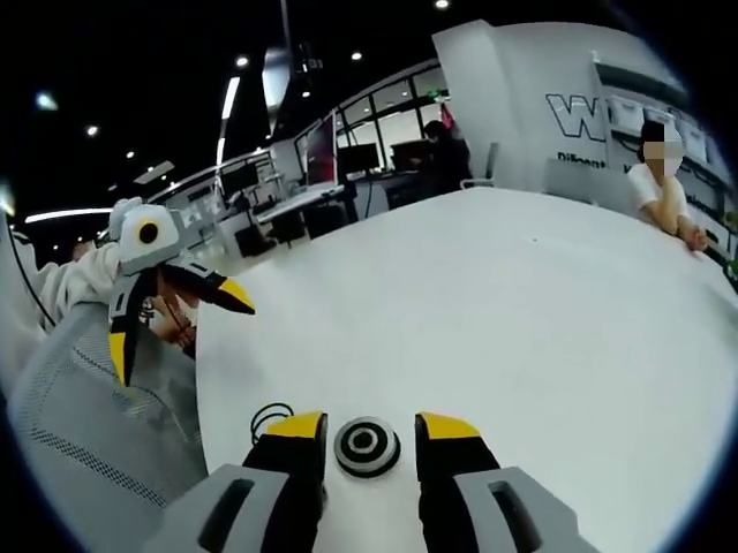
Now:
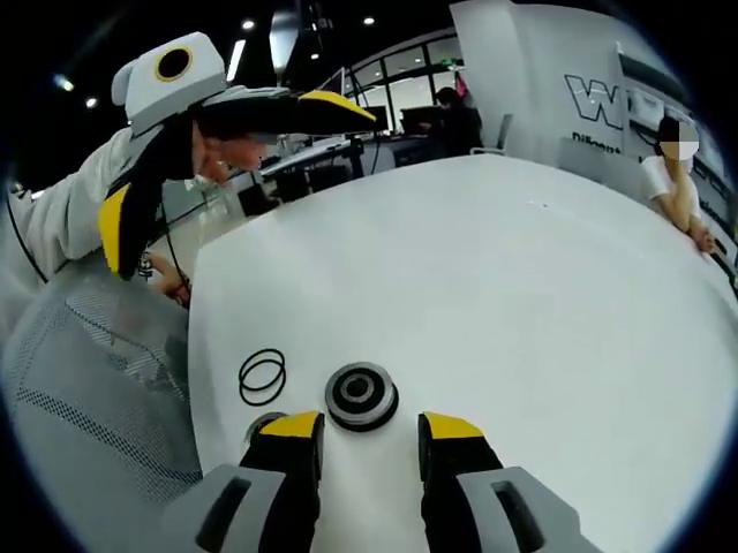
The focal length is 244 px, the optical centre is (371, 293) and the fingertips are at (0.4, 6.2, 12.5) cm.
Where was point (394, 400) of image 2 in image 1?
[396, 449]
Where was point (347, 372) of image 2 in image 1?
[353, 426]
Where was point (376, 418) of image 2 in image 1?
[380, 466]
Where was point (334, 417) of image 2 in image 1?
[343, 465]
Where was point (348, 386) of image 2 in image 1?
[355, 439]
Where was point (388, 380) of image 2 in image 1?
[389, 432]
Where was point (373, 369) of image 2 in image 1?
[376, 423]
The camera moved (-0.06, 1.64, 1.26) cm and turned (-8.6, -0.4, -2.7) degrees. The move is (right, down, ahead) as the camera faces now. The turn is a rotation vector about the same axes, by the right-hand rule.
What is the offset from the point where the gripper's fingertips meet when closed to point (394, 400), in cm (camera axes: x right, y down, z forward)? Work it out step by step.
Match in image 1: (396, 449)
Lens distortion: too large to triangulate
Estimated depth ≈ 13.7 cm
Right of the camera ≈ 1.4 cm
Down from the camera ≈ 6.5 cm
From the fingertips = (right, down, depth) - fingertips = (1.4, 6.5, 13.7) - (0.4, 6.2, 12.5) = (1.0, 0.3, 1.2) cm
Between the fingers? maybe
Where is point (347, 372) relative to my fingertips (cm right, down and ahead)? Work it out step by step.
Match in image 1: (353, 426)
Lens distortion: too large to triangulate
Estimated depth ≈ 14.6 cm
Right of the camera ≈ -1.5 cm
Down from the camera ≈ 5.0 cm
From the fingertips = (right, down, depth) - fingertips = (-1.5, 5.0, 14.6) - (0.4, 6.2, 12.5) = (-1.9, -1.2, 2.1) cm
Between the fingers? no
